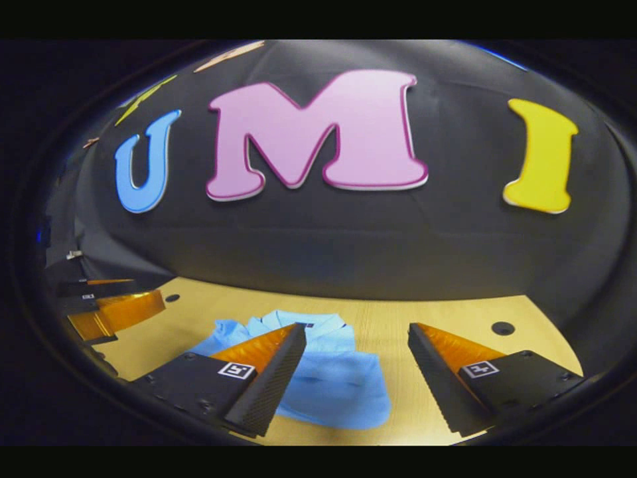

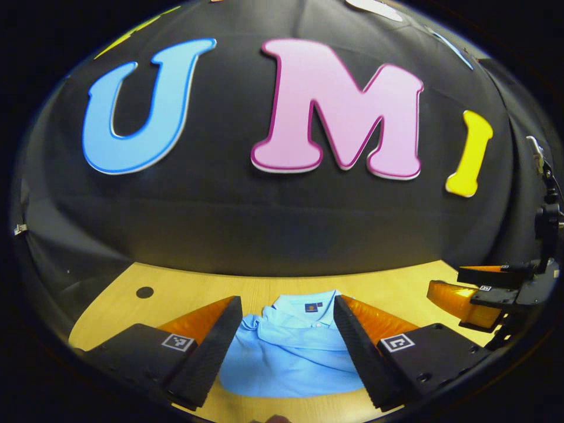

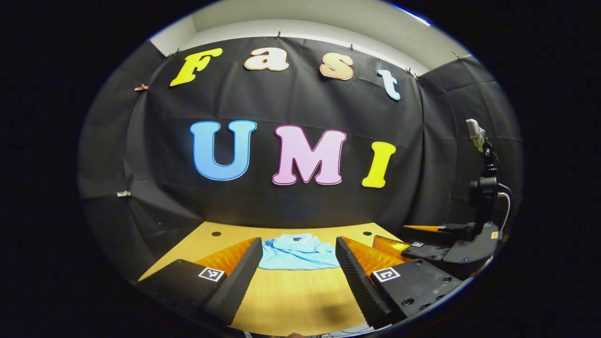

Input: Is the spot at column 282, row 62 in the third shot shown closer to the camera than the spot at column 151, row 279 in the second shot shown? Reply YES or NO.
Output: NO.
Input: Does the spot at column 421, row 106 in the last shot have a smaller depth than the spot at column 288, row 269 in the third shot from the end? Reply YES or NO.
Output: NO.
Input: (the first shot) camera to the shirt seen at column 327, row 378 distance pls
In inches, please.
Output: 9.3
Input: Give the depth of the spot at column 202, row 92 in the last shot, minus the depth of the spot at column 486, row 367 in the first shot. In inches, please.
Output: 19.4
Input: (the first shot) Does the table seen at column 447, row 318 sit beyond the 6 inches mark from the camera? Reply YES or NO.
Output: YES.
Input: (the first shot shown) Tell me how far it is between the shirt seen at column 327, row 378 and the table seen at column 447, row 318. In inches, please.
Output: 11.4
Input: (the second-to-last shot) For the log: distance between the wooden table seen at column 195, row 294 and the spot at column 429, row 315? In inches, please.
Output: 22.1
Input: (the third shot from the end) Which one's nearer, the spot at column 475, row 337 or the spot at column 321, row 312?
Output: spot at column 475, row 337
